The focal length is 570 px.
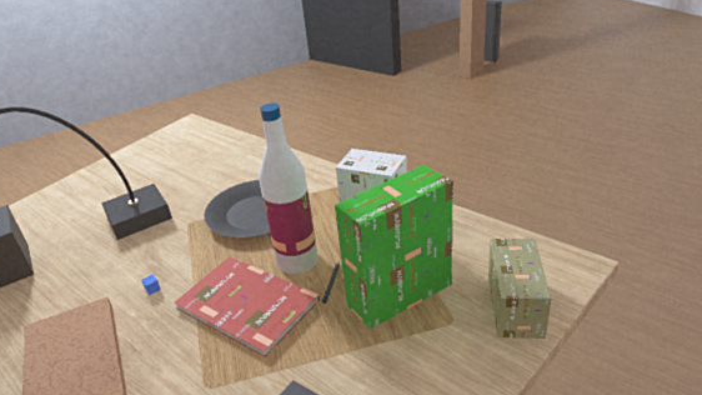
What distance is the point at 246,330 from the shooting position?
873 millimetres

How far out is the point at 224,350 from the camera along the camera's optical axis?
0.860 m

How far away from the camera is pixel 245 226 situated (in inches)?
44.17

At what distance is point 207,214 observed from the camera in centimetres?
114.8

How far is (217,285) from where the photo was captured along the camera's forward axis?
3.170 feet

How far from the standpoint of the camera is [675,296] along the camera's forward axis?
76.49 inches

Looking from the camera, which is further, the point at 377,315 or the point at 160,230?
the point at 160,230

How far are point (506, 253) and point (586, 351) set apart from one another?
1077 mm

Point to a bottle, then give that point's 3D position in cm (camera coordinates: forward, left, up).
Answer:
(286, 198), at (91.0, 10.4, -0.1)

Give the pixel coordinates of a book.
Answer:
[247, 304]

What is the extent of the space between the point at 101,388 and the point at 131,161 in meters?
0.754

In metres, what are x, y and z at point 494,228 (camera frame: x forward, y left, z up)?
(1.061, -0.252, -0.056)

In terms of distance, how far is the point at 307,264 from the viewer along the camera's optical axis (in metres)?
0.995

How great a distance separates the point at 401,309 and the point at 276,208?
0.830 ft

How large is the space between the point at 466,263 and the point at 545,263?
122mm

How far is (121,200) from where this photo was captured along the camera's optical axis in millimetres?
1184

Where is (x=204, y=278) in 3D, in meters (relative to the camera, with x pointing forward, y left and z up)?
(0.986, 0.259, -0.143)
